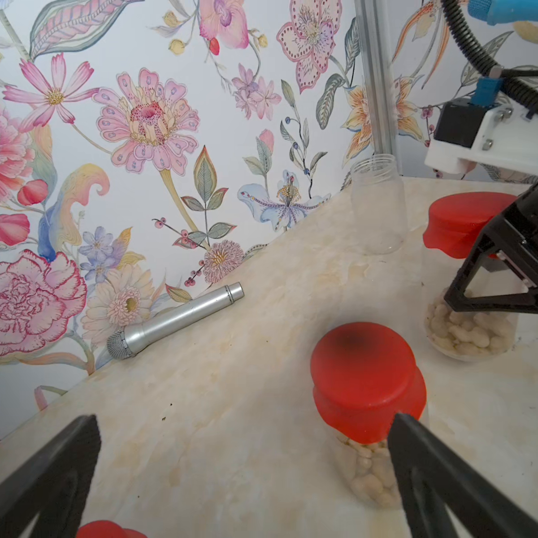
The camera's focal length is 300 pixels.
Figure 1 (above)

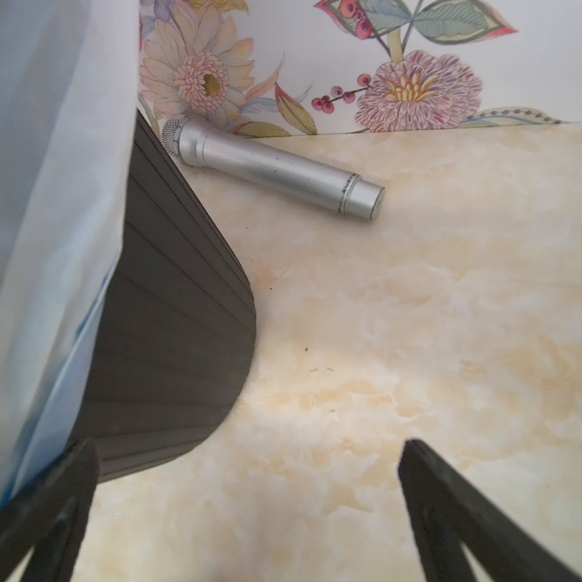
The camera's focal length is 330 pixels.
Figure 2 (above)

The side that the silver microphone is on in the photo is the left.
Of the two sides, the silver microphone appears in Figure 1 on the left.
